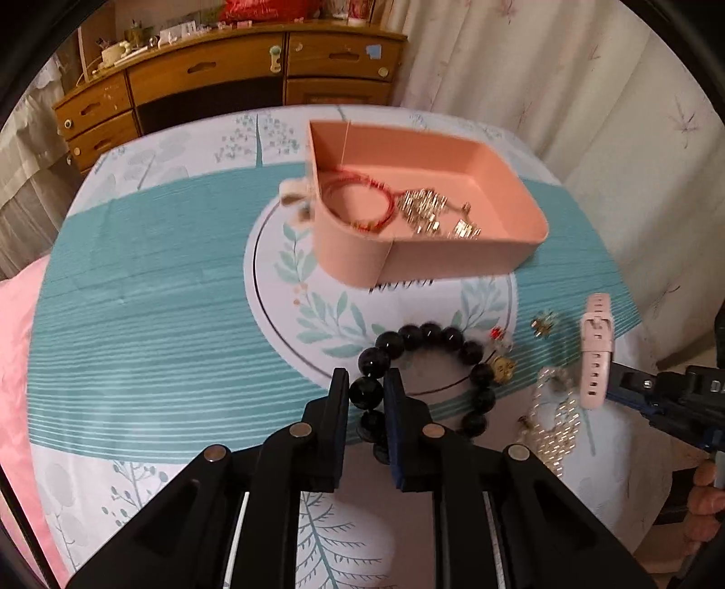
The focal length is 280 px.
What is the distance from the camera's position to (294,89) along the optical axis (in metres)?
0.636

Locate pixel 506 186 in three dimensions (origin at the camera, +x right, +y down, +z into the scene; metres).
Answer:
(0.135, -0.112, 0.215)

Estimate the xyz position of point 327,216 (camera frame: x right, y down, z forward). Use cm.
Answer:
(-1.7, -4.7, 13.9)

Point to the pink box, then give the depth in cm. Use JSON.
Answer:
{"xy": [499, 253], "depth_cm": 17.3}

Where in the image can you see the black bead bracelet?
(431,385)

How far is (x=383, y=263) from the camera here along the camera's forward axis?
0.157 m

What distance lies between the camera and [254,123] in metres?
0.255

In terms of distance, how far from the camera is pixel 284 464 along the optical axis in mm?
64

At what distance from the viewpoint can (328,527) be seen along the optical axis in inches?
4.43

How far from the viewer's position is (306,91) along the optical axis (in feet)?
2.145

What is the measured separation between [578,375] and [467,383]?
119mm

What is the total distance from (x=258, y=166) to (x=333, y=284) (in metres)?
0.144

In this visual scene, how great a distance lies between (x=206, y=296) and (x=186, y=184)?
0.127 meters

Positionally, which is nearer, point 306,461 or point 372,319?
point 306,461

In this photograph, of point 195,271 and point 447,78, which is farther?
point 447,78

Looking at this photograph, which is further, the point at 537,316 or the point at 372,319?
the point at 537,316

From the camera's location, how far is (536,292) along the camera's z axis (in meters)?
0.207

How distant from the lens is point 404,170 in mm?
242

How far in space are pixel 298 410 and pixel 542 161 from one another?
542mm
